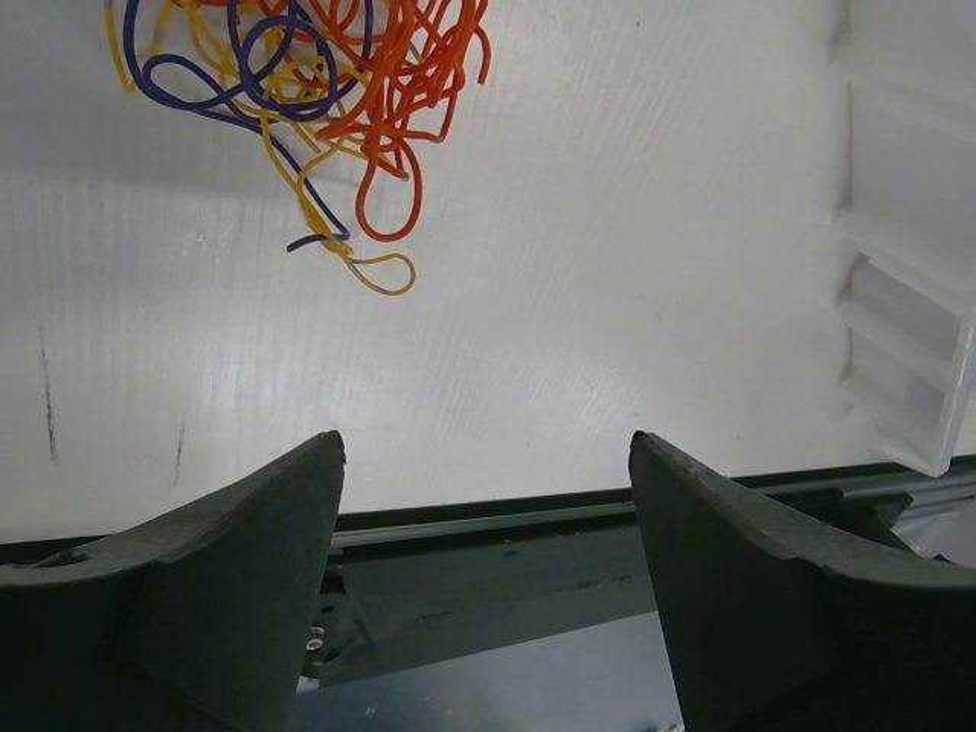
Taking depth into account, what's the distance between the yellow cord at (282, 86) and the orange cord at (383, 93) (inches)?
around 1.5 in
